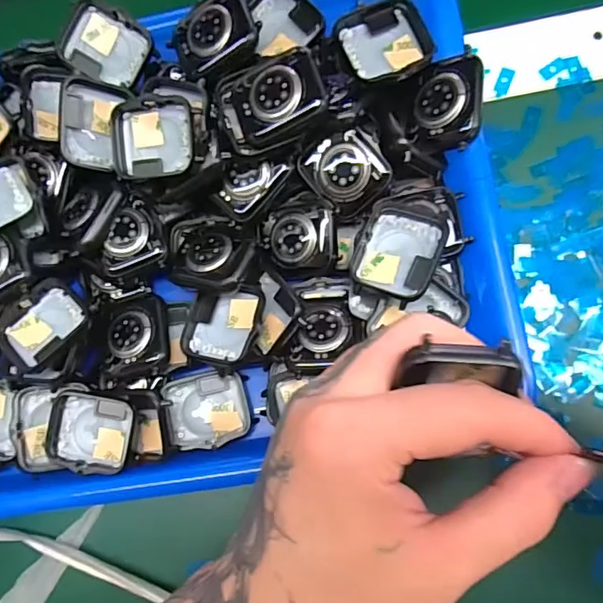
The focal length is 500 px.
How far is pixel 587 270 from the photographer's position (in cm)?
26.7

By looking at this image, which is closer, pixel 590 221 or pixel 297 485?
pixel 297 485

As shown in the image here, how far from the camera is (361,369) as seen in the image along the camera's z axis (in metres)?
0.161

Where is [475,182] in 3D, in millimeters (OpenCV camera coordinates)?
(84, -56, 256)

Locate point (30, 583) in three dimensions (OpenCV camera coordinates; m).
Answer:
(-0.144, 0.151, 0.249)

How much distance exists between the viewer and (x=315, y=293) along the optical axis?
269mm

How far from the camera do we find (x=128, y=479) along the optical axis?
235 millimetres

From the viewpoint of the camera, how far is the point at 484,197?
25.4cm

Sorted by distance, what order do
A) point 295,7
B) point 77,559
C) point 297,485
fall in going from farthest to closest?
point 295,7, point 77,559, point 297,485

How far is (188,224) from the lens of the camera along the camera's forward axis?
27.8cm

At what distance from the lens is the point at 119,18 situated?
0.274 metres

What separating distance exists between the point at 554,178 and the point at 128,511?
0.293 metres

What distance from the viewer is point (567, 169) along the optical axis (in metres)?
0.280

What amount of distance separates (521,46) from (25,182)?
0.273 metres

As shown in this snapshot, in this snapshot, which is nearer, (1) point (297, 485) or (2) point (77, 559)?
(1) point (297, 485)

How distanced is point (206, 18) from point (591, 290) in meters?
0.236

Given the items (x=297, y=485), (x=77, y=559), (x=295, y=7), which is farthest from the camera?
(x=295, y=7)

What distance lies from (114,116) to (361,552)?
0.228 m

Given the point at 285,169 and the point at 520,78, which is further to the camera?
the point at 520,78

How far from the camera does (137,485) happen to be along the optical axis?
0.235m

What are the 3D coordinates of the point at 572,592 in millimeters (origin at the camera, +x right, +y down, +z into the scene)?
(134, 144, 241)

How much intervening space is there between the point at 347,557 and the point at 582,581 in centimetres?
17.9

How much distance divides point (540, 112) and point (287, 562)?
0.264 meters
